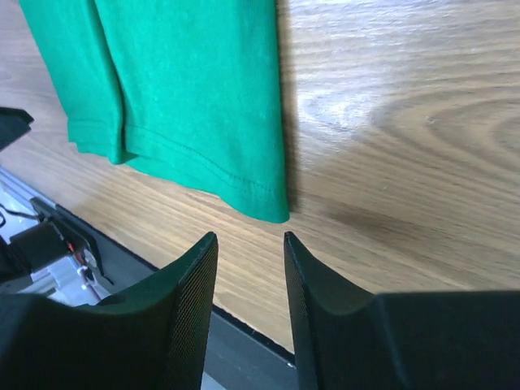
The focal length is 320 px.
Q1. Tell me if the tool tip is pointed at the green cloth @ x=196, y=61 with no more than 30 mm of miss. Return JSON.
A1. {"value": false}

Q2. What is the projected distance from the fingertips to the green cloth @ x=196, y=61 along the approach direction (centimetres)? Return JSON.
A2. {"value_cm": 8.0}

